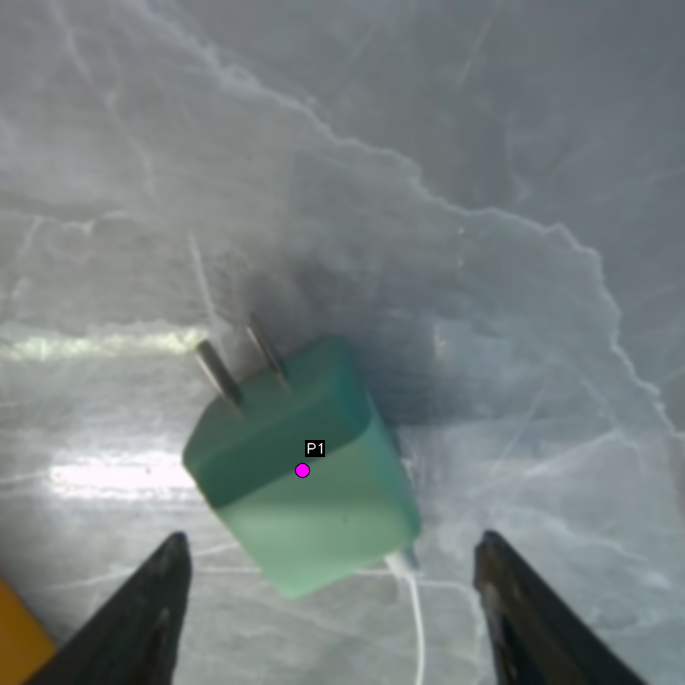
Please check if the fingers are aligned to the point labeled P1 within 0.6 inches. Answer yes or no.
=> No.
